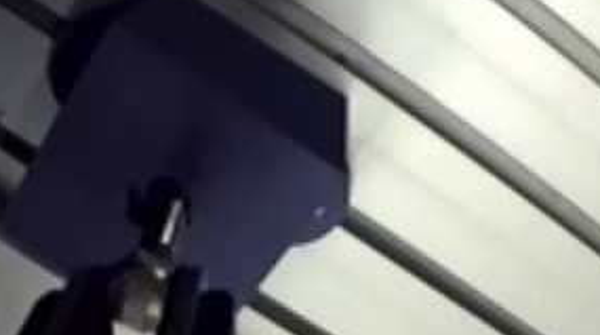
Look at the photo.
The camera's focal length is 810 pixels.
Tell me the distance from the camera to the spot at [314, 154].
8.4 inches
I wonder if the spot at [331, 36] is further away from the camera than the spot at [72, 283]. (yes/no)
yes
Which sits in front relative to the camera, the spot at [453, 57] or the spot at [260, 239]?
the spot at [260, 239]
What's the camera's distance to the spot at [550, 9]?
10.3 inches
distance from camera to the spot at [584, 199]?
11.3 inches
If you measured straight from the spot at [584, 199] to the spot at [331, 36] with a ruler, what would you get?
4.3 inches
